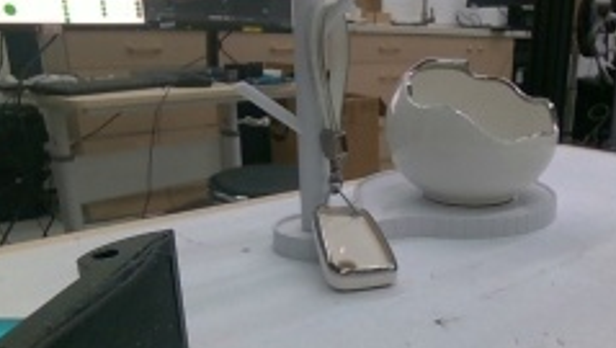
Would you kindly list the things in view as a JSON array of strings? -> ["white bowl with a jagged silver rim", "pale fob with a silver edge", "white strap", "upright post with a base", "white table", "dark gripper part", "desk", "drawers", "dark round stool seat", "cardboard box", "part of a lit screen"]
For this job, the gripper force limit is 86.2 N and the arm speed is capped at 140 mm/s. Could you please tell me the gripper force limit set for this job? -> 86.2 N
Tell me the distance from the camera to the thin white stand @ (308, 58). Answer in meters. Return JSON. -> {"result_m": 0.35}
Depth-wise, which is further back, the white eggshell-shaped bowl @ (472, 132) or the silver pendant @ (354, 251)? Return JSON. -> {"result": "white eggshell-shaped bowl"}
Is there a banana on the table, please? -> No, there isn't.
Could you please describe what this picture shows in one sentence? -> A white table in a cluttered workspace holds a white bowl with a jagged silver rim and a pale, silver-edged fob hanging by a strap beside an upright post, with a dark gripper part at the lower left.
